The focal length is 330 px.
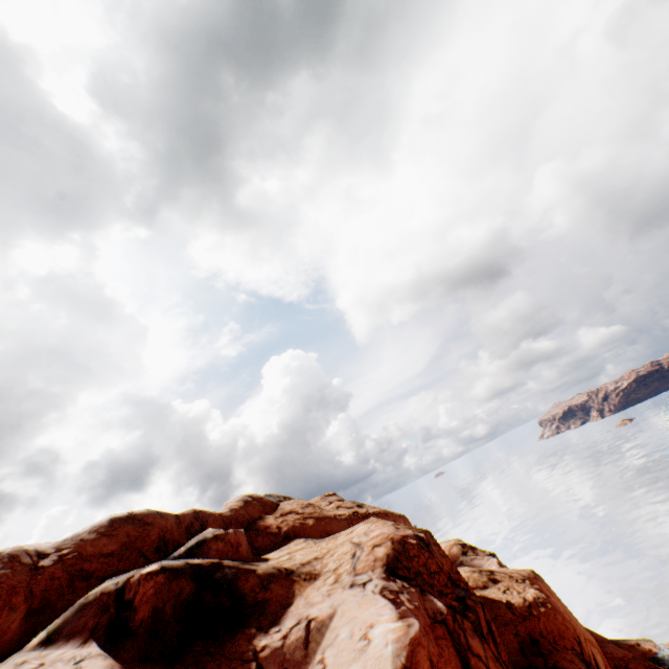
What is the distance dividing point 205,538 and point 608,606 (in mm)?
55280

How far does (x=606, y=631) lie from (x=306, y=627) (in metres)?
48.4

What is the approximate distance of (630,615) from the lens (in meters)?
41.2

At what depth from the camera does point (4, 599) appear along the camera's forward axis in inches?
650

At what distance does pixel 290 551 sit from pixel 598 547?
65818 millimetres

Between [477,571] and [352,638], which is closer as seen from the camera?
[352,638]

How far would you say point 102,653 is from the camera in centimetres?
1309

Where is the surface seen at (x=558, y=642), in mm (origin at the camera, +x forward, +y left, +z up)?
(20500, -13741, -18866)

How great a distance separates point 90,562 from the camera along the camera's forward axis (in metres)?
19.2

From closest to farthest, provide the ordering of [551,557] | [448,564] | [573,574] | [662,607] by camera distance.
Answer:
[448,564], [662,607], [573,574], [551,557]

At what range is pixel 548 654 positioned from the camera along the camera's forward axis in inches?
768

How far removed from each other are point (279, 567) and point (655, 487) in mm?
89691

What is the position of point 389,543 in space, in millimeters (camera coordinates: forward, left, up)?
(19797, -3248, -12342)

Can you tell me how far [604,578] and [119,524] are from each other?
6661 cm

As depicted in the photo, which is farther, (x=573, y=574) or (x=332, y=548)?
(x=573, y=574)

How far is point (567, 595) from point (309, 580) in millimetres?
55643

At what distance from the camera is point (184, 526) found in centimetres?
2456

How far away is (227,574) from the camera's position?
1814 cm

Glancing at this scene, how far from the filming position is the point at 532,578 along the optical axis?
29125mm

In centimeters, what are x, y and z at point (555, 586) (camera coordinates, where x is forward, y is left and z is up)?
(5500, -3635, -4151)

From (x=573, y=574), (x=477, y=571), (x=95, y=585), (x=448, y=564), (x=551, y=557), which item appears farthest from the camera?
(x=551, y=557)

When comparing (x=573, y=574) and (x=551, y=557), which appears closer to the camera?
(x=573, y=574)

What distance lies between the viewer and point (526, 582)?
2609 centimetres
